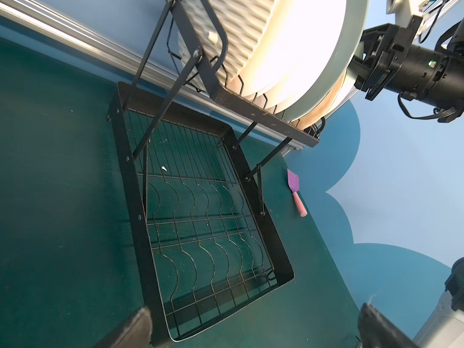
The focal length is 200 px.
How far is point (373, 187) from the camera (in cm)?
70.7
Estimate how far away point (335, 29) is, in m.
0.228
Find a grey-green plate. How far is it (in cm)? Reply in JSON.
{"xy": [345, 41], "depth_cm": 23.6}
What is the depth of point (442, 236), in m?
0.599
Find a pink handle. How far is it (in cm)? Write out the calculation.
Pixel: (296, 197)
Edge pixels: (294, 192), (304, 216)
Apparent size = sqrt((304 - 294)^2 + (216 - 192)^2) = 26 px
True size ≈ 8.9 cm
Distance = focal length * true size / apparent size = 200 * 8.9 / 26 = 68.5 cm
